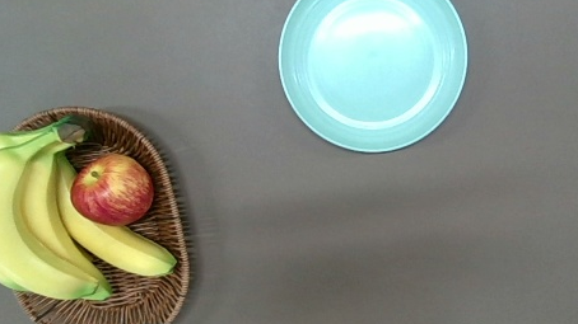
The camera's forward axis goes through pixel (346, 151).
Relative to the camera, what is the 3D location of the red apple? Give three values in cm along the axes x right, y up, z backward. (-23.3, -3.9, -48.7)
